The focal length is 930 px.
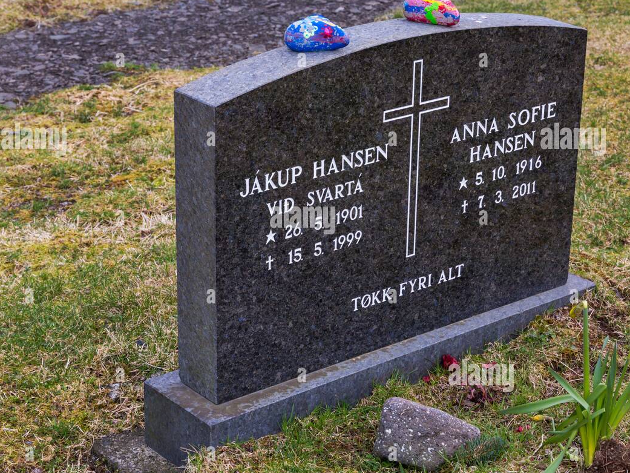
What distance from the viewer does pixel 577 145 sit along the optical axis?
16.7 feet

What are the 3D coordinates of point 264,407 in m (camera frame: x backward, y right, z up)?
(-4.02, -0.22, -0.74)

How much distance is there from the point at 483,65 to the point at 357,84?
0.81 meters

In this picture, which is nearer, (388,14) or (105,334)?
(105,334)

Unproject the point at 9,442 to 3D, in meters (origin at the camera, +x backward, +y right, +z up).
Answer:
(-4.33, -1.43, -0.96)

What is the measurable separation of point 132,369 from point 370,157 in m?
1.72

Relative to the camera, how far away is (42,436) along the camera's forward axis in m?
4.38

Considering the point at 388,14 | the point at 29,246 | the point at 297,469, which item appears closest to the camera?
the point at 297,469

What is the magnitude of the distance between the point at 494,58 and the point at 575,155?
0.90 meters

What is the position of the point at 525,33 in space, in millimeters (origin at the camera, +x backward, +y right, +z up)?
(-4619, 1032, 1000)

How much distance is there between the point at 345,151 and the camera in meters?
4.08

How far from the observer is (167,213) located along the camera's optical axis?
6.59m

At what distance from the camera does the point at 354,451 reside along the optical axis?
13.2 ft

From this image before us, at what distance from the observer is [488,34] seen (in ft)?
14.7

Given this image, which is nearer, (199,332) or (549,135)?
(199,332)

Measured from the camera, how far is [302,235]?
405 centimetres

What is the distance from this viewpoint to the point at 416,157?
14.4 ft

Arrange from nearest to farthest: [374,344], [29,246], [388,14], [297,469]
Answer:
[297,469], [374,344], [29,246], [388,14]

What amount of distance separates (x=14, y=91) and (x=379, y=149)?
5823 millimetres

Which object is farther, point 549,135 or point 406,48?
point 549,135

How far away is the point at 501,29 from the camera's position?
4.52 m

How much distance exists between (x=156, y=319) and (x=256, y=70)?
1.91 m

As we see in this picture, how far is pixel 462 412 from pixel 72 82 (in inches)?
245
